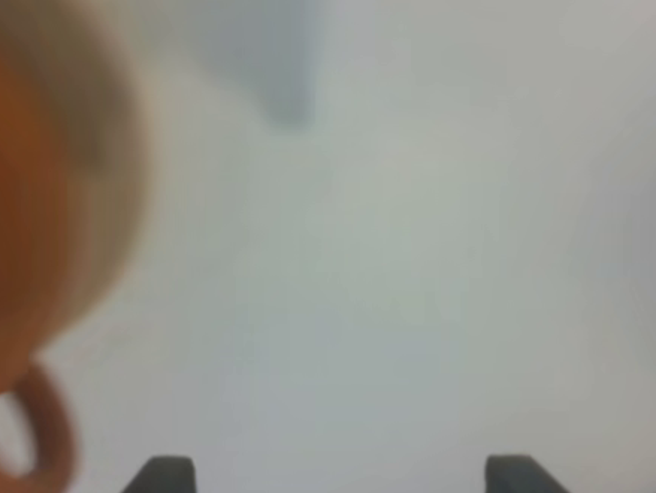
Query: i need the depth for the spot at [233, 374]
Result: Approximately 9.4 inches.
Query: Compute the depth of the spot at [574, 214] in camera coordinates.
Result: Around 9.0 inches.
Query: distance from camera to the spot at [638, 404]?
Result: 10.2 inches from the camera.
Query: Could you estimate how far the spot at [115, 120] is from the camera?
Result: 8.1 inches or so.
Query: Camera-to-spot at [224, 405] range?
Result: 9.6 inches, roughly.
Query: What's the depth to the spot at [298, 136]?
Result: Around 8.4 inches.
Query: what is distance of the spot at [29, 48] to the camera
Result: The depth is 7.7 inches.
